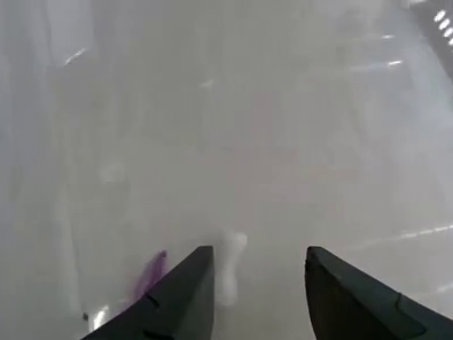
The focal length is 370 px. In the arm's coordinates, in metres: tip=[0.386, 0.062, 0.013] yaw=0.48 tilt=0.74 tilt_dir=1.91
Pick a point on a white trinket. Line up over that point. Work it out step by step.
White trinket: pixel (227, 285)
Where the gripper would land: (256, 278)
Gap right in the image ≈ -0.009 m
Gap up in the image ≈ -0.003 m
Image right, in the arm's axes = (cos(yaw), sin(yaw)) = (cos(0.48), sin(0.48)) = (0.887, 0.462)
Image up, in the arm's axes = (-sin(yaw), cos(yaw)) = (-0.462, 0.887)
Move = gap right × image right + gap up × image up = -0.009 × (0.887, 0.462) + (-0.003) × (-0.462, 0.887) = (-0.007, -0.007) m
Target = tip + move = (0.386, 0.062) + (-0.007, -0.007) = (0.379, 0.055) m
Distance to move = √((-0.007)² + (-0.007)²) = 0.010 m
Lined up to begin with (within 0.02 m)? 0.010 < 0.02, so yes
